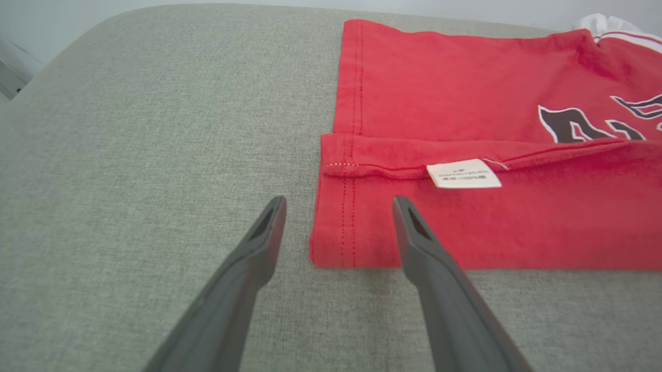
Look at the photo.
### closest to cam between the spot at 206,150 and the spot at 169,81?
The spot at 206,150.

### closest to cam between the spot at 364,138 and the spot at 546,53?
The spot at 364,138.

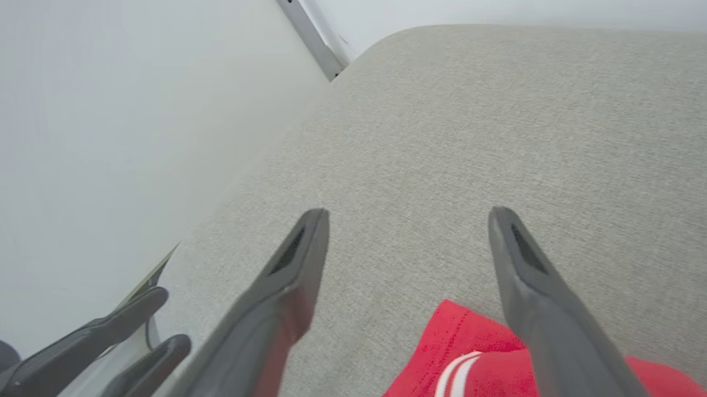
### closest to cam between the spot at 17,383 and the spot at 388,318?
The spot at 17,383.

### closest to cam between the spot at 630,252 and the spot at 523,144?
The spot at 630,252.

